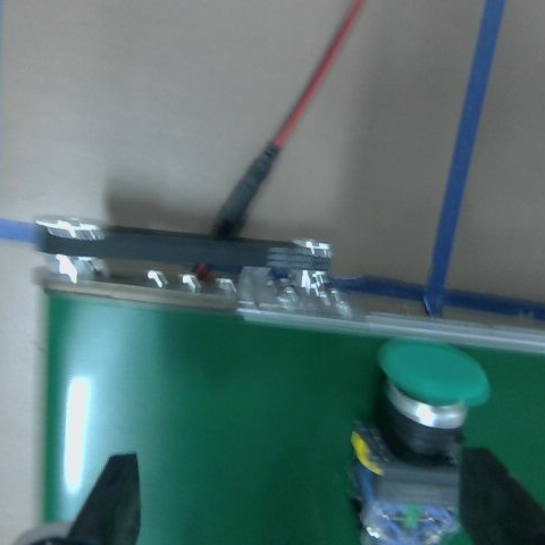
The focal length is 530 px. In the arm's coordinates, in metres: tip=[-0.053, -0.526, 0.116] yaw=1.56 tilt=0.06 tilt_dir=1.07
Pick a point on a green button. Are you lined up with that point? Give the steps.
Green button: pixel (438, 375)
Where the gripper would land: (278, 394)
Error right in the picture ≈ 0.065 m
Error up in the picture ≈ 0.007 m
Picture right, in the arm's axes = (cos(yaw), sin(yaw)) = (cos(1.56), sin(1.56)) = (0.011, 1.000)
Picture up, in the arm's axes = (-sin(yaw), cos(yaw)) = (-1.000, 0.011)
Move = error right · picture right + error up · picture up = 0.065 · (0.011, 1.000) + 0.007 · (-1.000, 0.011) = (-0.006, 0.065) m
Target = tip + move = (-0.053, -0.526) + (-0.006, 0.065) = (-0.059, -0.461) m
Distance to move = √((-0.006)² + 0.065²) = 0.065 m
Lined up (within 0.02 m)? 0.065 ≥ 0.02, so no
